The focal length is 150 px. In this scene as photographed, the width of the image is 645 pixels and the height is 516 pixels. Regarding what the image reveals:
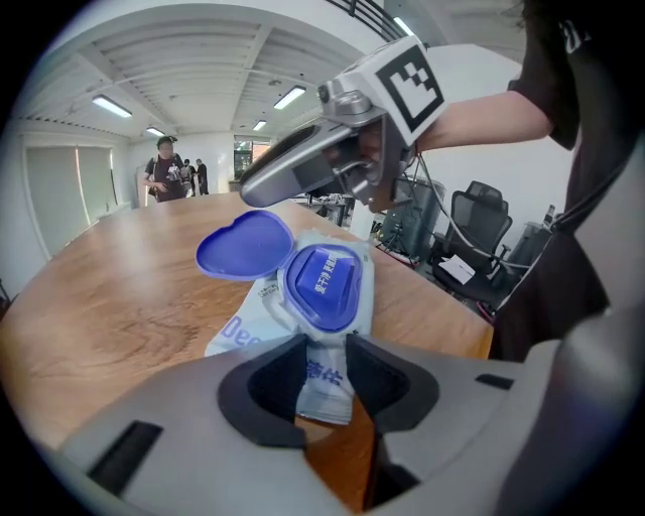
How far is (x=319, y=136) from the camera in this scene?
0.095m

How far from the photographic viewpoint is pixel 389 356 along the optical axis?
6.9 centimetres

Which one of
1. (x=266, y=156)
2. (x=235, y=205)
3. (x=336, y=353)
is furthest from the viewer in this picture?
(x=235, y=205)

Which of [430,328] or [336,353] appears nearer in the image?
[336,353]

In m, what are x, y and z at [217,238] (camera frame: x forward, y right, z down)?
(0.135, -0.110, -0.020)

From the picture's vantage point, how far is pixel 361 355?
8.8 centimetres

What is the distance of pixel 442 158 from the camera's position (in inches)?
64.26

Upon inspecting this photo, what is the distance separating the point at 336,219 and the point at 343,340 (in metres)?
1.990

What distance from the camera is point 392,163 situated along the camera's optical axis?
3.63 inches

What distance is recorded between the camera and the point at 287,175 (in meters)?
0.100

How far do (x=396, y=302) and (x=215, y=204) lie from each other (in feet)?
2.082

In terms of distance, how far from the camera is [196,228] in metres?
0.276

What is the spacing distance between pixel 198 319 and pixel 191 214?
42.5cm

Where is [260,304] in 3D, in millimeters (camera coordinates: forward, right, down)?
(106, -48, 35)

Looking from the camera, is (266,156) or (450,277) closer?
(266,156)

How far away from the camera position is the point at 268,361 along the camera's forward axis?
0.209 ft

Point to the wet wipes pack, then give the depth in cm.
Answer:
(245, 325), 9.3 cm

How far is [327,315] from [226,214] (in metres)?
0.421
